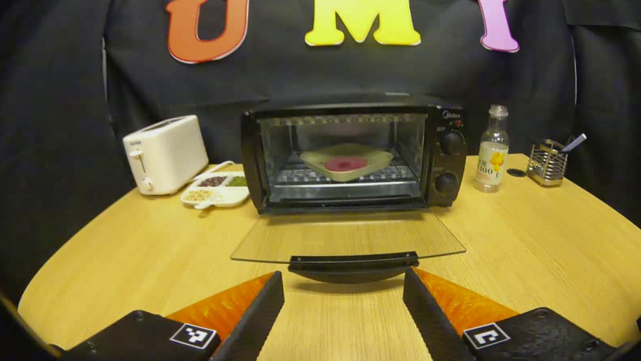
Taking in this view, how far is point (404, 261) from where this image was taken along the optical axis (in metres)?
0.234

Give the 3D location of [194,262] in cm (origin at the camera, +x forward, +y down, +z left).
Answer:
(32.1, 13.5, 18.4)

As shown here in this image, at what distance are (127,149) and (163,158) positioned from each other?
9.4 cm

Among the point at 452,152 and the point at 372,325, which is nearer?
the point at 372,325

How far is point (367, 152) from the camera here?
0.498 meters

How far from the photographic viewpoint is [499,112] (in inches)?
14.09

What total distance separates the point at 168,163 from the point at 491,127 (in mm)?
650

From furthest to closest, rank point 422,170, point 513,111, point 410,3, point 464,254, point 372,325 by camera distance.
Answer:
point 513,111, point 410,3, point 422,170, point 464,254, point 372,325

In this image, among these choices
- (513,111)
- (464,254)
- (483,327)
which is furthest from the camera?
(513,111)

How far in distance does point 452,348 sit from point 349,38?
740 mm

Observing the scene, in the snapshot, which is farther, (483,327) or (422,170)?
(422,170)

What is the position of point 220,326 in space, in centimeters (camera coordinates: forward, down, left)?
(8.6, 7.0, 4.4)

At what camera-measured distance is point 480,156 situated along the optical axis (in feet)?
1.352

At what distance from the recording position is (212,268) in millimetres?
311

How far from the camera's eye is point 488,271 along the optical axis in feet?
0.805

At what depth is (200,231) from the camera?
39.4 cm

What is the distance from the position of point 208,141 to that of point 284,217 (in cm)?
47.2

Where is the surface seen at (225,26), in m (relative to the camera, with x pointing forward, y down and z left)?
(0.582, -0.499, 0.291)

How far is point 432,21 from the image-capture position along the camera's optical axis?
1.812ft

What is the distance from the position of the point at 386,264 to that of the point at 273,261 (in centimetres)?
15.7

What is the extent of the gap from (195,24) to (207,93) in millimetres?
260

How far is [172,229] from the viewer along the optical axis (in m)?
0.398

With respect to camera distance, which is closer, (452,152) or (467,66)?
(452,152)
